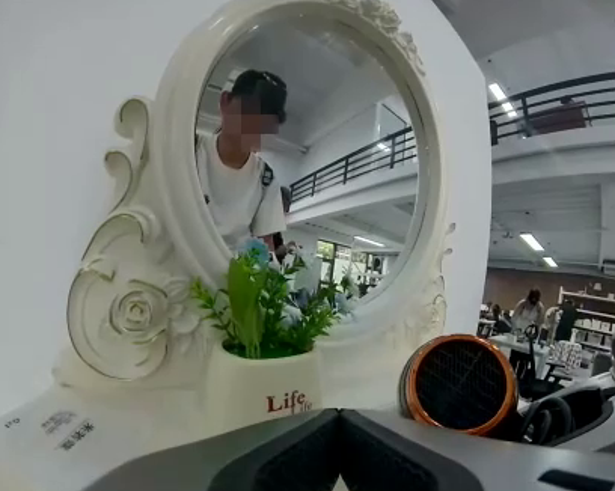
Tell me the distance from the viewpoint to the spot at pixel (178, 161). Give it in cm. approximately 24cm
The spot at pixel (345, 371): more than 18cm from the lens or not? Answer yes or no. yes
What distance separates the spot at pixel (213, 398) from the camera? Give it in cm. approximately 17cm
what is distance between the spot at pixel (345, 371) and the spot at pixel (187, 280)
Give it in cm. approximately 27cm
